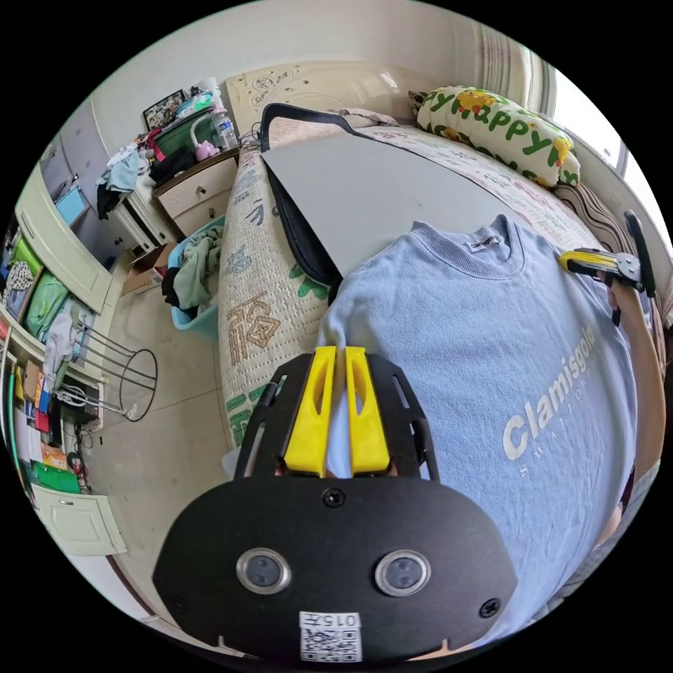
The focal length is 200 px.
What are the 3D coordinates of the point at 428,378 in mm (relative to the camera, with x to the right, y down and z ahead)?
(71, 28, 146)

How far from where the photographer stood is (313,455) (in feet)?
0.20

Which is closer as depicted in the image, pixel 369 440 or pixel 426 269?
pixel 369 440

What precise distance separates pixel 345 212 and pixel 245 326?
20.3 cm

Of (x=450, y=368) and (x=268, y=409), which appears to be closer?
(x=268, y=409)

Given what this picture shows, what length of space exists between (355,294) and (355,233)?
0.10 metres

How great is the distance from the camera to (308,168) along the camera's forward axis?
356 millimetres

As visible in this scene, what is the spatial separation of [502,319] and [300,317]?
0.20m

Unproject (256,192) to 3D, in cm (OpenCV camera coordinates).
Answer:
(-18.7, -34.1, 34.7)

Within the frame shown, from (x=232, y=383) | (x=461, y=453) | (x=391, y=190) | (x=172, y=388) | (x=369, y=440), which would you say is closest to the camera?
(x=369, y=440)

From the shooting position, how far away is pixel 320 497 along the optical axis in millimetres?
45

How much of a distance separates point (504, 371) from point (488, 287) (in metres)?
0.09

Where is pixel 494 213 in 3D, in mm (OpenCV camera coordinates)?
(290, -243, 251)

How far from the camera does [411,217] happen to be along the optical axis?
0.762 feet

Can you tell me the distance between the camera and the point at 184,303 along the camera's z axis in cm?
46.8

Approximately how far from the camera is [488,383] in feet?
0.45

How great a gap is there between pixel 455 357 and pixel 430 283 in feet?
0.25

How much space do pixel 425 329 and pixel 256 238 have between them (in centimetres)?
27.5

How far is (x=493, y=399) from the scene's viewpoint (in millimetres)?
133

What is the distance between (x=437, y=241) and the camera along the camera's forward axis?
7.48 inches

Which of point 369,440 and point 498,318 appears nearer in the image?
point 369,440

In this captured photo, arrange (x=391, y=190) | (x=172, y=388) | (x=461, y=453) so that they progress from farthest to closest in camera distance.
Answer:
(x=172, y=388) → (x=391, y=190) → (x=461, y=453)

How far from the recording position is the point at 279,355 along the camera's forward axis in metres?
0.18
